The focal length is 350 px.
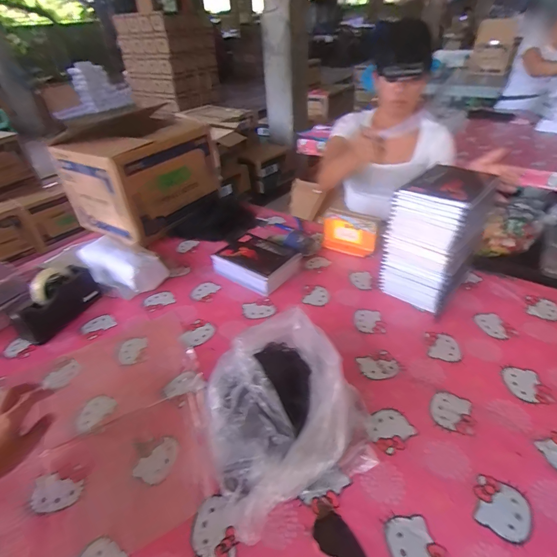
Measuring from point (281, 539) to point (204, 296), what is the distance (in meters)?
0.60

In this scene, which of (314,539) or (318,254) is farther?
(318,254)

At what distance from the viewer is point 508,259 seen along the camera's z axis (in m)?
2.03

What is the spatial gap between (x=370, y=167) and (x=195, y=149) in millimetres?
614

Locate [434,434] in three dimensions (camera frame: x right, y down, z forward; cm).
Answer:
(27.2, 27.2, 60.4)

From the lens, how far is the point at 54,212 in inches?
85.17

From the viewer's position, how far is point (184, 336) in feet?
2.71

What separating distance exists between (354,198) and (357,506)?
1.03 m

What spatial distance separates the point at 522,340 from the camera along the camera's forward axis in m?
0.76

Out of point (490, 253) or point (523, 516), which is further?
point (490, 253)

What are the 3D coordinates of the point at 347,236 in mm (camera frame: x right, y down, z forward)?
(210, -127, 1054)

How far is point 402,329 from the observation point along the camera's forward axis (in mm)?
804

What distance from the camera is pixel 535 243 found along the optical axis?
1.92 metres

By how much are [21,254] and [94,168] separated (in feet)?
4.90

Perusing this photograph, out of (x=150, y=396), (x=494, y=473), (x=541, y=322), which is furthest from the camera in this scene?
(x=541, y=322)

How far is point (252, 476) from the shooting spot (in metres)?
0.53

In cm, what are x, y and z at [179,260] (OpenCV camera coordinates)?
(-32.7, -6.1, 114.4)

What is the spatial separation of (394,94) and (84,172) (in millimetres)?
1014

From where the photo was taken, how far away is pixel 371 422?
0.62 m

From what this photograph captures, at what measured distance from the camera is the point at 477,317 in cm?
82.1

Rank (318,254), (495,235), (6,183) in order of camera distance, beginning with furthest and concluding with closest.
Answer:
(6,183) > (495,235) > (318,254)

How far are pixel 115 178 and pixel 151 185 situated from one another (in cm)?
11.7

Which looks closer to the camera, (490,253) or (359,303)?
(359,303)
